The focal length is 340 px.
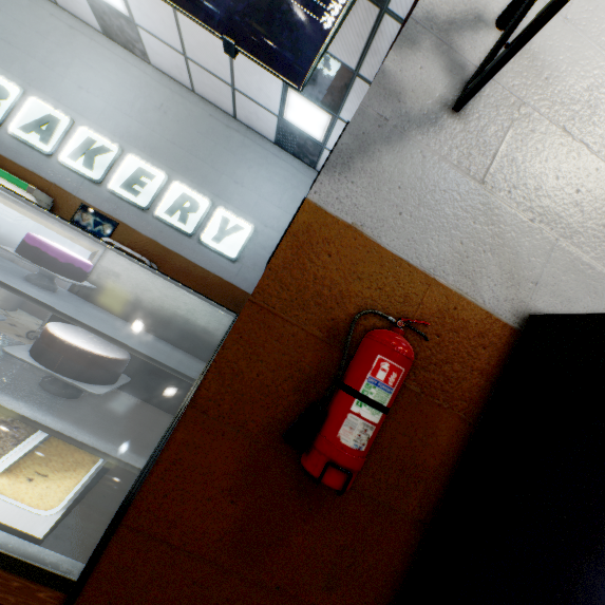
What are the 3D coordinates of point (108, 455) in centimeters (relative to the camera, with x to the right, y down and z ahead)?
(-77, 61, 133)

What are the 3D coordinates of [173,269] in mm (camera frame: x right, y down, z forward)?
(-2393, -596, 6364)

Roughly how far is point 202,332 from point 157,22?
5.68 m

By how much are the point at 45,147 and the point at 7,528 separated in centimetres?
698

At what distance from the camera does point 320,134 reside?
574 cm

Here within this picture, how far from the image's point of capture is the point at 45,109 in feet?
20.2

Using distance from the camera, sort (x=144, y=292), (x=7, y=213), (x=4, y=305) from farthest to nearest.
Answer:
(x=7, y=213)
(x=4, y=305)
(x=144, y=292)

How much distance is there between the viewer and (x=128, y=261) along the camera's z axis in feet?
6.79

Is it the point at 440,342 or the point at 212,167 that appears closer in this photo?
the point at 440,342

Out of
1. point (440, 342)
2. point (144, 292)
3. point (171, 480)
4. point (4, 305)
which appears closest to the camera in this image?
point (171, 480)

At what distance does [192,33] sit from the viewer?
512 cm

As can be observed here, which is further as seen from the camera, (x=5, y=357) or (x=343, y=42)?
(x=343, y=42)

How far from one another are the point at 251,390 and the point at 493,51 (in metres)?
1.60

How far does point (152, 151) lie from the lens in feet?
21.1

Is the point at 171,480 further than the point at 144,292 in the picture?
No

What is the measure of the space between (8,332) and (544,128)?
6.17m

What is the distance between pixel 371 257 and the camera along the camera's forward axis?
1340 millimetres

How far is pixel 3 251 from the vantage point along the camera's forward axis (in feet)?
18.8

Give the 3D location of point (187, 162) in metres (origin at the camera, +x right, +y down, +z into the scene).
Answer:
(-2.17, -2.64, 6.52)

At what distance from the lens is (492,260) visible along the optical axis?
1.43 m

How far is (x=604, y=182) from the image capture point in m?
1.54

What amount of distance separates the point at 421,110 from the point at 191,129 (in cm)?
628

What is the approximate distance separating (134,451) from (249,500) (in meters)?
0.59
